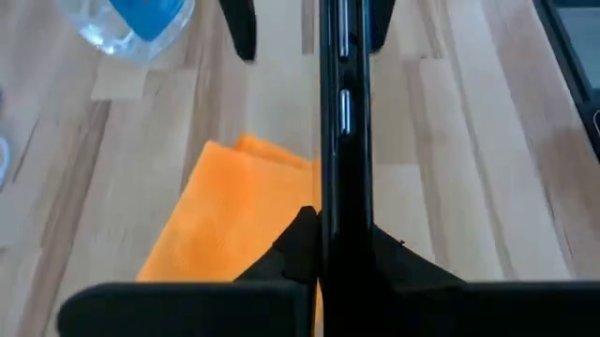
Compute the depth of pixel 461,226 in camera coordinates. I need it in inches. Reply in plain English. Depth: 8.3 in.
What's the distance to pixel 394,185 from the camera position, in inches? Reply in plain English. 8.7 in, roughly.
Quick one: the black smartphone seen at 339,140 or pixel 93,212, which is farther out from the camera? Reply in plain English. Pixel 93,212.
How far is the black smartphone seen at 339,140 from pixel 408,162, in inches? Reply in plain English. I'd say 6.9 in.
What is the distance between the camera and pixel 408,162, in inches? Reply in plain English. Looks like 9.0 in.
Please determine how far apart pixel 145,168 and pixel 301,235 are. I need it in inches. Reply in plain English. Roughly 7.5 in in a straight line.
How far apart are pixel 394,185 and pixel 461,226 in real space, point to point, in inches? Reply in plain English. The distance is about 2.1 in.
